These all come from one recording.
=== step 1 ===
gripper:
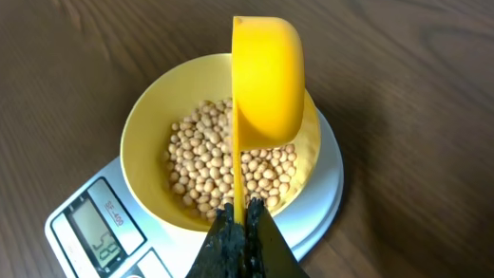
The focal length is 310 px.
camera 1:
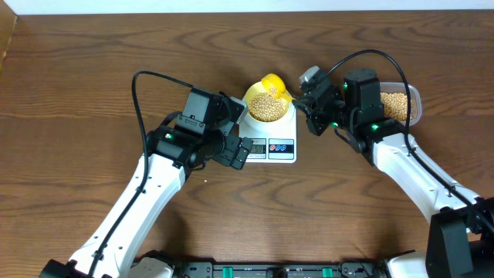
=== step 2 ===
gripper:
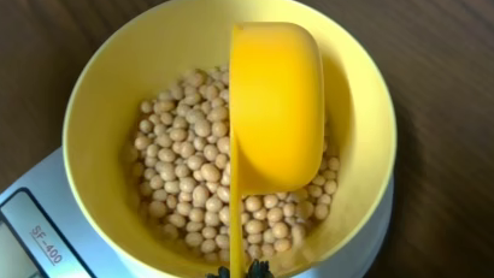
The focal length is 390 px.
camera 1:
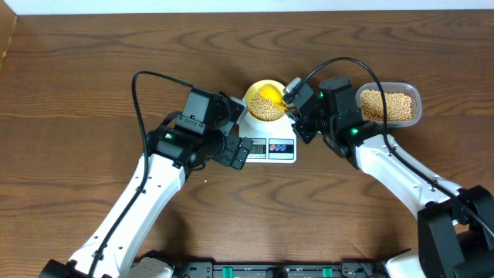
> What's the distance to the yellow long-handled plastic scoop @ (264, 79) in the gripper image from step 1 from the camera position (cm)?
The camera is 11.1 cm from the yellow long-handled plastic scoop @ (264, 79) in the gripper image from step 1.
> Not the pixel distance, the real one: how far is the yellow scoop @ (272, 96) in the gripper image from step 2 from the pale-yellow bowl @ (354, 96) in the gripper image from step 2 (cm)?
Best guess: 5.1 cm.
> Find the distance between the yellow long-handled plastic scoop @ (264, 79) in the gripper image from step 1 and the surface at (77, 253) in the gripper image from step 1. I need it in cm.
It comes to 20.2 cm.
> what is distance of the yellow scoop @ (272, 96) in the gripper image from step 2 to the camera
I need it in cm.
11.9 cm or so.
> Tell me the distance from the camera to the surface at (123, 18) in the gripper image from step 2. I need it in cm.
That's 26.9 cm.
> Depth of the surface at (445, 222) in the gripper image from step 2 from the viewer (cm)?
About 21.1 cm from the camera.
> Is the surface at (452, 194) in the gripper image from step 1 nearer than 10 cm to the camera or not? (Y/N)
N.
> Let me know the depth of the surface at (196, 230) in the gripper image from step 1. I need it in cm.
Maybe 16.3 cm.
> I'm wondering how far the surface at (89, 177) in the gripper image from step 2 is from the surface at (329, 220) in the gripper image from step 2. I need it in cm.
The distance is about 9.4 cm.
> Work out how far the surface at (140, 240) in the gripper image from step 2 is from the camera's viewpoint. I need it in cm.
The depth is 14.4 cm.
